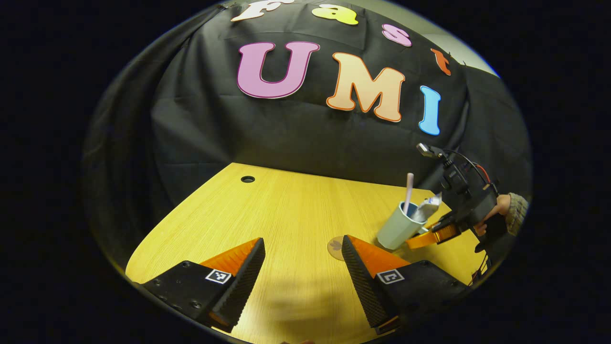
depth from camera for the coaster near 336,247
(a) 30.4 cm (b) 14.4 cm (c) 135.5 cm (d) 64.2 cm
a
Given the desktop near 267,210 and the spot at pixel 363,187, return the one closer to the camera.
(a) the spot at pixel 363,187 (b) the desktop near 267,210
b
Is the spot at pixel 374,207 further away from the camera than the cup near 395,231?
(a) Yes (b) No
a
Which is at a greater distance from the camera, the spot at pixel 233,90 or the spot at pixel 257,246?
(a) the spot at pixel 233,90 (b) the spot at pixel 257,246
a
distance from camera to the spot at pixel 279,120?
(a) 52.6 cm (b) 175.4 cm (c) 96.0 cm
a
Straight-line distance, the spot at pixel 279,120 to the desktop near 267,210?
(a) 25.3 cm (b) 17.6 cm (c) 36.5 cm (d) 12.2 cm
c
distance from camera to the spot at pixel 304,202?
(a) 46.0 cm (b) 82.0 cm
a
